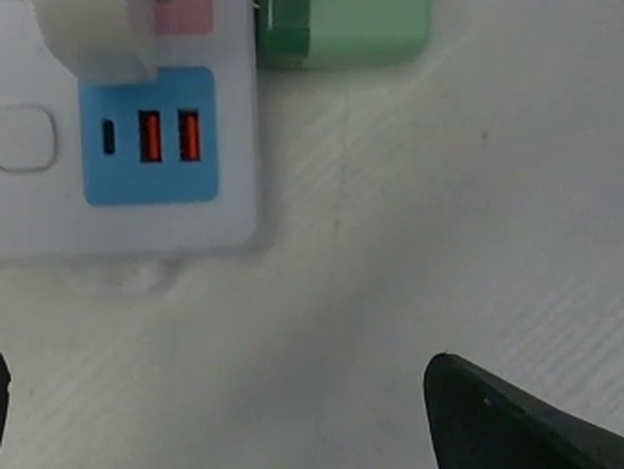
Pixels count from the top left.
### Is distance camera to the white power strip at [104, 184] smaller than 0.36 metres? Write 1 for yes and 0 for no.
1

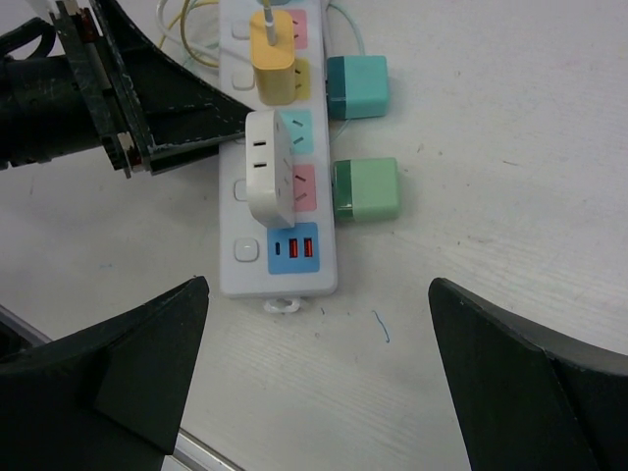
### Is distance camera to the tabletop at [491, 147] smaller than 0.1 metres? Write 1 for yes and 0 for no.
0

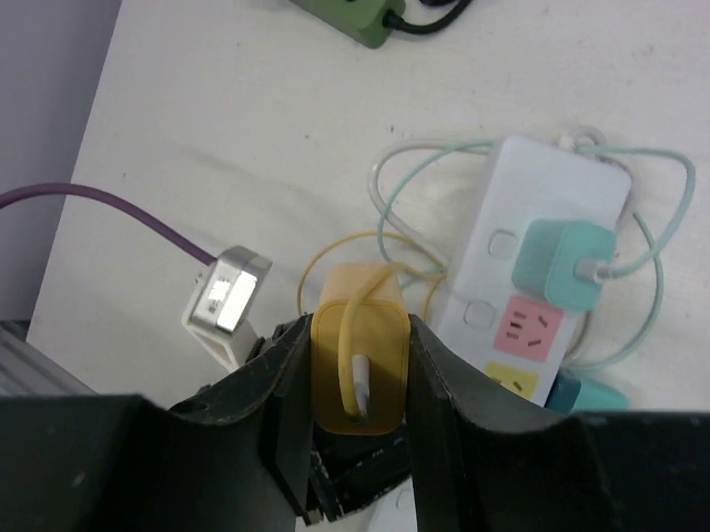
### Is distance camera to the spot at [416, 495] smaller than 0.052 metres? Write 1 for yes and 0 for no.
0

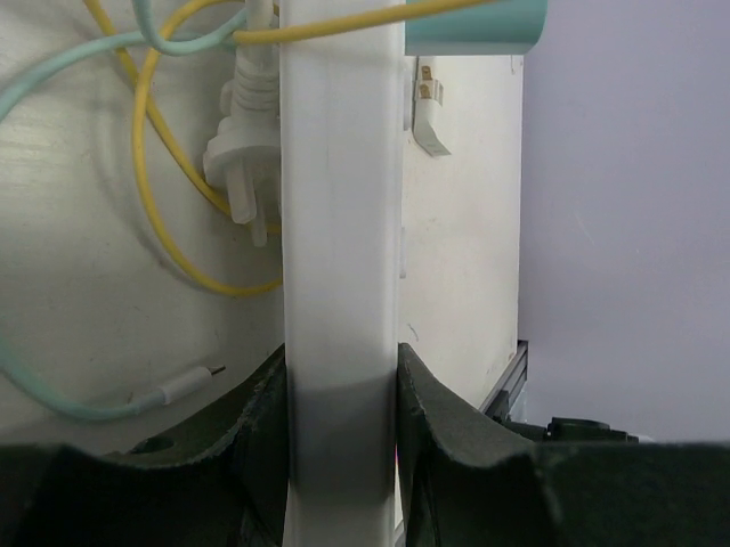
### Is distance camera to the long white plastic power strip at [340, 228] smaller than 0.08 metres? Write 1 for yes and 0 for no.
0

